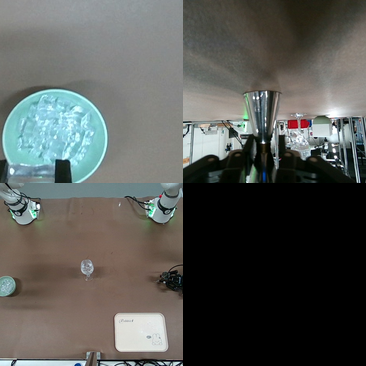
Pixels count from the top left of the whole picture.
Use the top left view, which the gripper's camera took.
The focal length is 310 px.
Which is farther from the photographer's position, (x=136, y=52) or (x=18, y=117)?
(x=136, y=52)

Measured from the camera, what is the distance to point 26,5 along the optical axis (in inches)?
16.10

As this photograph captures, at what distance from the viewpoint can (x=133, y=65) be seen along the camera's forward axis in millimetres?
450

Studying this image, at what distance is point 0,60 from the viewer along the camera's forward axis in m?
0.422

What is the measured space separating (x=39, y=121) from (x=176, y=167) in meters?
0.220

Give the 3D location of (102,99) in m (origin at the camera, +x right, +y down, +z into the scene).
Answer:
(0.014, 0.011, 0.456)

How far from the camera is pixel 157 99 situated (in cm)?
46.7

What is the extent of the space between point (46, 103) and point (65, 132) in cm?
4.9

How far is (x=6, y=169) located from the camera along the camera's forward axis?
149 millimetres

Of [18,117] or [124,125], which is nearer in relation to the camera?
[18,117]

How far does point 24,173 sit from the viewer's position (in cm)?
15.2

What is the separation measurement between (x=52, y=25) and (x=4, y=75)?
0.315ft

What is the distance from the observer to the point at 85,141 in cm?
43.7

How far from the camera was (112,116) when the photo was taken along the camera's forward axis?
46.4 cm

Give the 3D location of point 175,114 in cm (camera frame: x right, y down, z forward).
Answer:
(11.9, 3.2, 47.7)

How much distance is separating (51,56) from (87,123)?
0.104m

